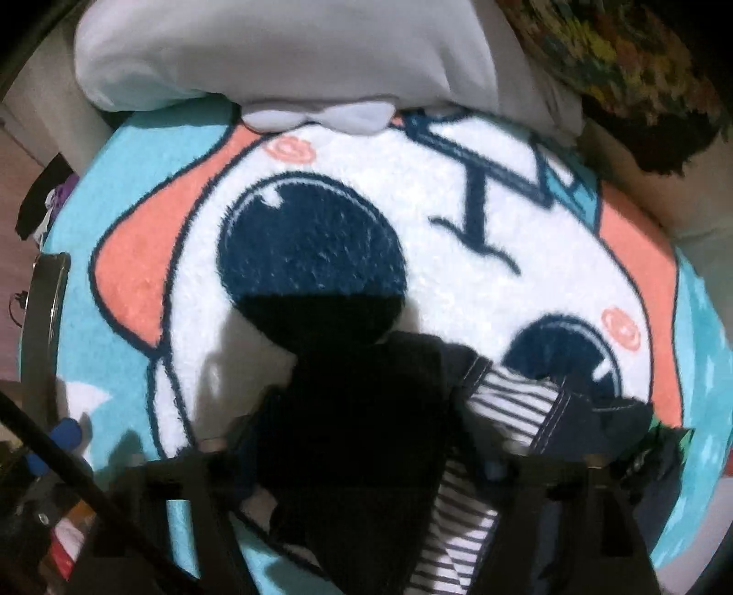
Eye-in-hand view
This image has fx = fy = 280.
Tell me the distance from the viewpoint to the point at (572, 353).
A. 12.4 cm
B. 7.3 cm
A
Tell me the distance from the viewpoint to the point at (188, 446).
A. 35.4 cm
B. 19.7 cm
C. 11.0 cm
C
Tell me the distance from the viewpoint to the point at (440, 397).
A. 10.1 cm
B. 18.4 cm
A
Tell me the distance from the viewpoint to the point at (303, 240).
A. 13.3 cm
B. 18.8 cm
A
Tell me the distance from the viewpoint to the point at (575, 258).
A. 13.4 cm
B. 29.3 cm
A
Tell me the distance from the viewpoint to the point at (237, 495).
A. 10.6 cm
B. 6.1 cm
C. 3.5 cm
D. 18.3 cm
B
